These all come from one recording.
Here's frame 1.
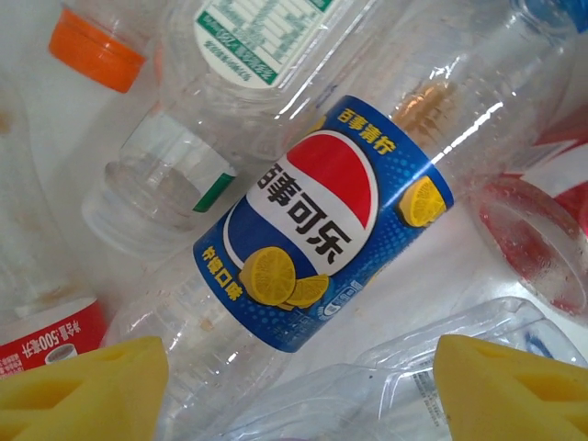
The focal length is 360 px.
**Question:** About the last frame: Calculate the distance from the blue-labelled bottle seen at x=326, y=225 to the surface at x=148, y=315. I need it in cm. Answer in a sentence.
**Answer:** It comes to 7.3 cm.

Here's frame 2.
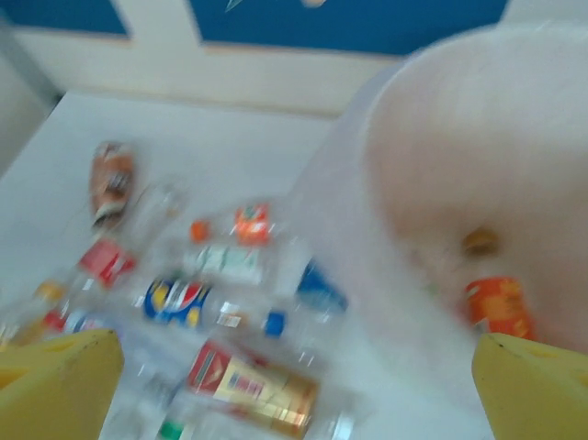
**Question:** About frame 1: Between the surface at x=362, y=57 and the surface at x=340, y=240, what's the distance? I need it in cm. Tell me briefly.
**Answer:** Estimated: 6.1 cm.

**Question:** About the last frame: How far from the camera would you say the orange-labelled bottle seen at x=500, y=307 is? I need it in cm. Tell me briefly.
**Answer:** 39.8 cm, roughly.

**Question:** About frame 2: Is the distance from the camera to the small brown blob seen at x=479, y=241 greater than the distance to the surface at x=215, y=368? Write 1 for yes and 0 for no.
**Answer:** 1

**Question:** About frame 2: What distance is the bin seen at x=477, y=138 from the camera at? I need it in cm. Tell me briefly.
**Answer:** Maybe 33.2 cm.

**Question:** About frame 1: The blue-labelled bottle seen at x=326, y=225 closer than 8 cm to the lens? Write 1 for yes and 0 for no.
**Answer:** 0

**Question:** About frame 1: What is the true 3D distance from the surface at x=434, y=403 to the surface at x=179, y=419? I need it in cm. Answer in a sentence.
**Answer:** It's about 11.3 cm.

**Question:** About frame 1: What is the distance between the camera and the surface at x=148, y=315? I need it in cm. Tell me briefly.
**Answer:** Around 12.9 cm.

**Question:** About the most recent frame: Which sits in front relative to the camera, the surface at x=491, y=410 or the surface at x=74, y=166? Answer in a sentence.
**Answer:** The surface at x=491, y=410 is the nearer one.

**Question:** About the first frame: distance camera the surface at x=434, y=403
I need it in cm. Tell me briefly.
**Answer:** Roughly 16.6 cm from the viewpoint.

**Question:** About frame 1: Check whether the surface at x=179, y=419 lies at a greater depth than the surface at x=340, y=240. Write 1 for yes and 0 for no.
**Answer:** 1

